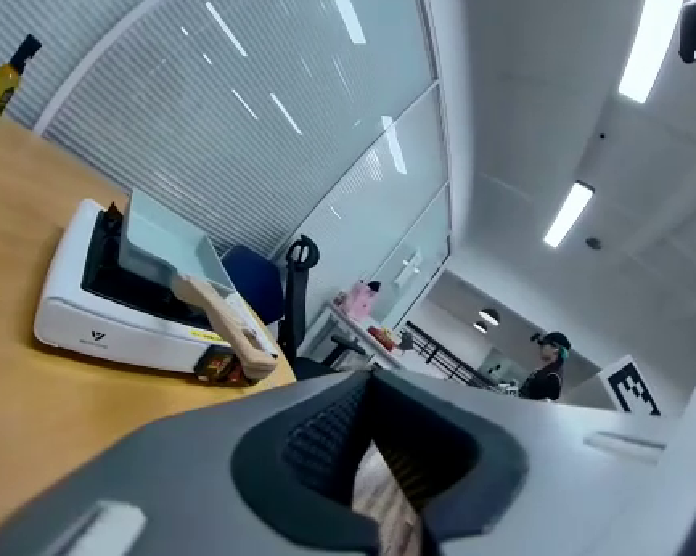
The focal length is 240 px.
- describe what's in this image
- A tilted wrist-camera view of an office-like room, with a pan on a white portable stove on a wooden table, an office chair, glass partitions with blinds, and a person in a dark cap in the background.
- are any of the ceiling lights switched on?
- Yes, they're lit.
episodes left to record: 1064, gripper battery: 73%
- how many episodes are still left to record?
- There are 1064 episodes left to record.
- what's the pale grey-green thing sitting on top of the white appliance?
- A square pan.
- From where this photo was taken, how far away is the pan located at 161,240? [m]
- Depth: 0.34 m.
- I want to know how far the spot at 267,248 is from the camera. [m]
- About 1.18 m.
